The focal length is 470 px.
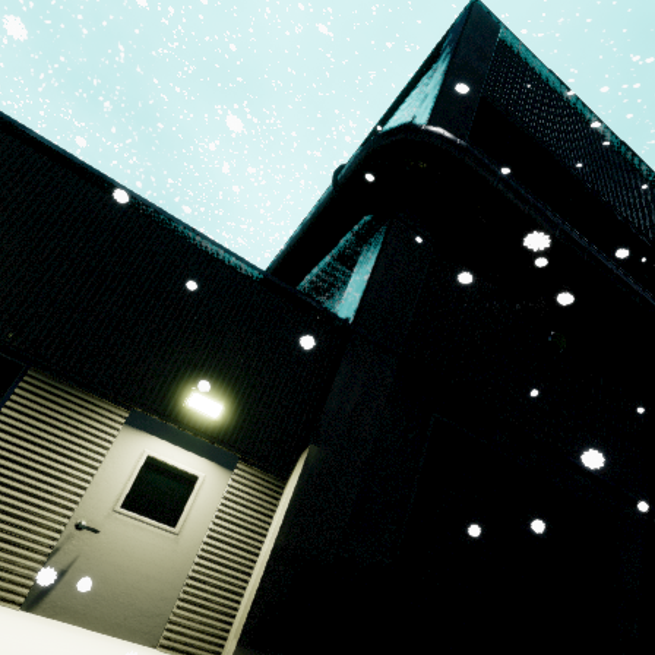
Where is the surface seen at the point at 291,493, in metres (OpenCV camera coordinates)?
(-0.48, 2.25, 6.10)

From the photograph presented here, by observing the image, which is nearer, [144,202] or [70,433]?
[70,433]

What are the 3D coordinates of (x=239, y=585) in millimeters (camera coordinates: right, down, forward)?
(-1113, 3262, 5598)

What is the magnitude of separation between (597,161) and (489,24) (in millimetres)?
4596

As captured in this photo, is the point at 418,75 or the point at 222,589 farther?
the point at 418,75

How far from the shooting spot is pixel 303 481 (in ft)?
20.4

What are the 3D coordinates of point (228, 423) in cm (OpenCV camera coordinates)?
(-133, 132, 626)

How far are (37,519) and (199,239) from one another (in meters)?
4.01

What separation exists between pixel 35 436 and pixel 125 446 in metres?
0.94

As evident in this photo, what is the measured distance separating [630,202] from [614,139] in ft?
6.16

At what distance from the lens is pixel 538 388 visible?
9277mm

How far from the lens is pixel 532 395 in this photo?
9.10 meters

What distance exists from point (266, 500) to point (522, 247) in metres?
6.86

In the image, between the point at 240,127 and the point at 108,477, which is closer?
the point at 240,127

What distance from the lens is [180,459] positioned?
5.88 metres

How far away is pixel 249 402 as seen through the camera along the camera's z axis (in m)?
6.49

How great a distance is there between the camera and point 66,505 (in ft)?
16.8

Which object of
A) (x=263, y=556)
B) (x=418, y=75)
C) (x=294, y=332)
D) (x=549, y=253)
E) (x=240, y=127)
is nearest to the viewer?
(x=240, y=127)

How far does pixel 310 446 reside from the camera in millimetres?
6443

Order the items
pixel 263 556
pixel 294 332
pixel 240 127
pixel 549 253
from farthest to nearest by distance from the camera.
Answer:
pixel 549 253 > pixel 294 332 > pixel 263 556 > pixel 240 127

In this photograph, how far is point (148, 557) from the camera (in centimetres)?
533

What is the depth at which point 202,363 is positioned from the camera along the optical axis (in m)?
6.39

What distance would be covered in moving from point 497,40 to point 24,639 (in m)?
14.7
